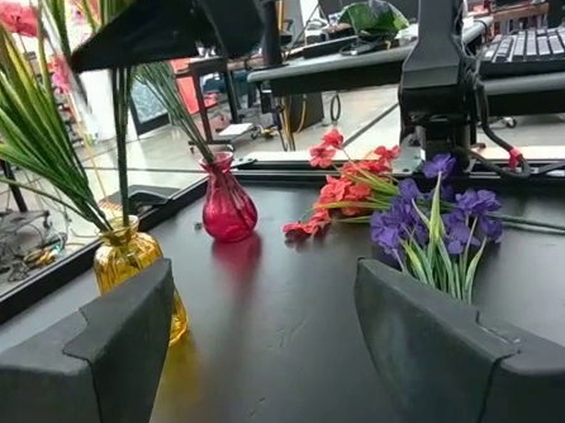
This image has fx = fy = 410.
(1) Suppose another picture is butted against this photo's left edge. Is the yellow vase seen at (129,251) nearer that shared border than the opposite edge? Format: JSON
Solution: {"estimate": "yes"}
(2) If the red vase seen at (228,213) and the yellow vase seen at (129,251) were accidentally swapped, on which side of the red vase seen at (228,213) would the yellow vase seen at (129,251) then be, left or right? Format: JSON
Solution: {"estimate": "right"}
